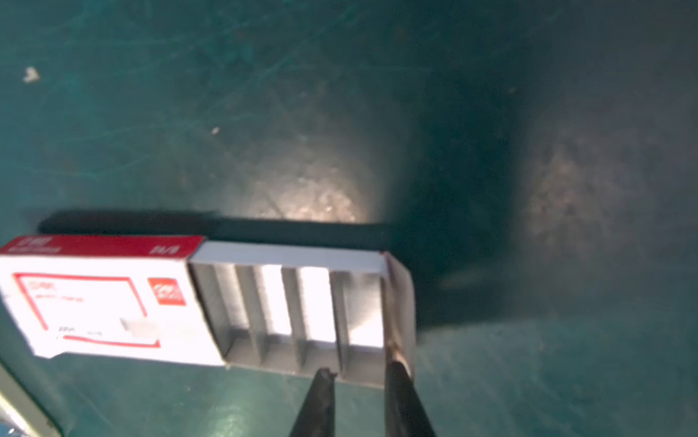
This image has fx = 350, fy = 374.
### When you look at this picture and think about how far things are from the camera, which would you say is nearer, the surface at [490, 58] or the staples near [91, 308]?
It looks like the surface at [490, 58] is nearer.

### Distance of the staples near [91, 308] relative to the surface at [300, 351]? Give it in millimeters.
64 mm

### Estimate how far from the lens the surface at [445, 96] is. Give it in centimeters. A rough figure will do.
Roughly 7 cm from the viewpoint.

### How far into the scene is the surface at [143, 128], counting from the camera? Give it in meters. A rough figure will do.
0.09 m or so.

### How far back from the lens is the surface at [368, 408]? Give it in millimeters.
127 mm, roughly.

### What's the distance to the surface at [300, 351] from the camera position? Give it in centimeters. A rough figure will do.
The surface at [300, 351] sits about 11 cm away.

